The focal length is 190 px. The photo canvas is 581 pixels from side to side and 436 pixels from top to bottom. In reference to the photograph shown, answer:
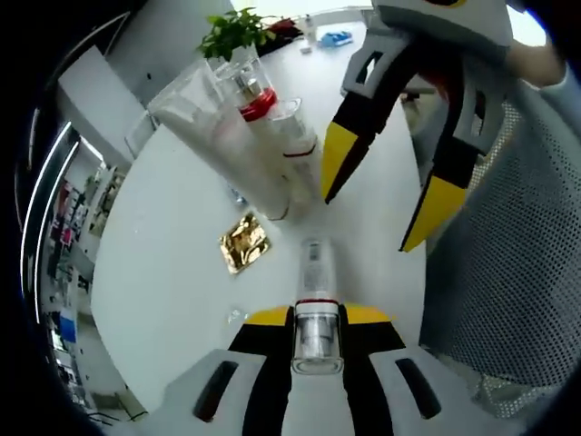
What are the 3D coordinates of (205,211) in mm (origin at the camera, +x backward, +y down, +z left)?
(-278, -20, 168)

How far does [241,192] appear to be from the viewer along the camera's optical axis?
14.3 centimetres

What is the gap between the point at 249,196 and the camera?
0.489 ft

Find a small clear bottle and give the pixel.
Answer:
(316, 263)

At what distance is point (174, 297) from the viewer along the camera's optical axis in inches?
9.01

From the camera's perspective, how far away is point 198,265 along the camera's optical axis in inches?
9.40

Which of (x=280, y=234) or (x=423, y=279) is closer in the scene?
(x=423, y=279)

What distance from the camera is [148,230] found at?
12.73 inches

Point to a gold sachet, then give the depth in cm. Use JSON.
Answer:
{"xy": [243, 242], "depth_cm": 23.1}

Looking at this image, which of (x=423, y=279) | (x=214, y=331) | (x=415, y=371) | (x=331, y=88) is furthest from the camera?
(x=331, y=88)

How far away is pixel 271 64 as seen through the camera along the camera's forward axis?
1.857 feet

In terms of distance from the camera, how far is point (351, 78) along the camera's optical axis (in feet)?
0.281

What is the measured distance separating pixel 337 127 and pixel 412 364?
0.384ft

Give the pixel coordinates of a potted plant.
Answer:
[234, 32]

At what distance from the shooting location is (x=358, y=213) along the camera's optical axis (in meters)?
0.206

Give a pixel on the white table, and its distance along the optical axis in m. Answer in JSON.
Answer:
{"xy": [182, 272], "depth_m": 0.243}

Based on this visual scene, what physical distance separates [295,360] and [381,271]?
0.401 ft

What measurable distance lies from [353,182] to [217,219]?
19.8 centimetres

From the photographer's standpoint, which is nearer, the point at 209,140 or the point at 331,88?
the point at 209,140

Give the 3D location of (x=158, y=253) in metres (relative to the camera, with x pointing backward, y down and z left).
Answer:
(-0.279, 0.058, 0.287)

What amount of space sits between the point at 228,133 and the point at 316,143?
0.076 meters
